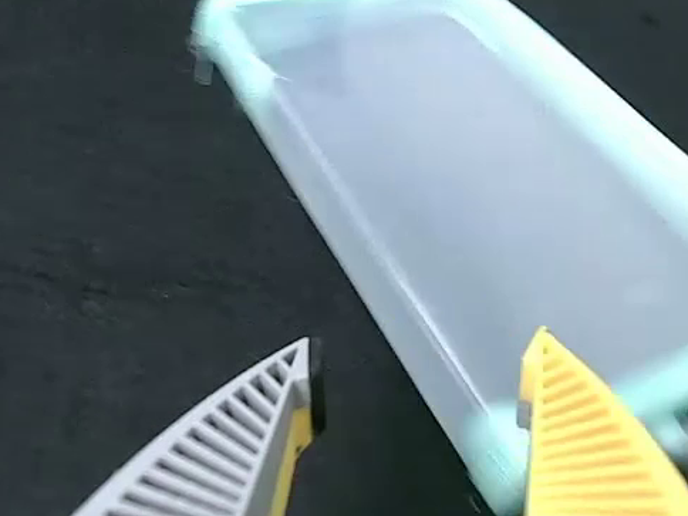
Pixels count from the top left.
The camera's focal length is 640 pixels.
Estimate depth: the point at (39, 313). In centimetres, please. Just the number.
23.3
Which is closest to the camera between the point at (147, 374) and the point at (233, 201)?
point at (147, 374)
Let me know the depth of the point at (673, 31). In centimetres, please. Just the number.
32.0
how far away is the point at (147, 374) from the point at (117, 371)
In centimetres, please. Just the number.
1.0
Is the point at (619, 76) less than 10cm from the camera? (Y/N)
N
How far is the point at (673, 31) to the point at (286, 195) (centimetres)? Just the number.
21.8
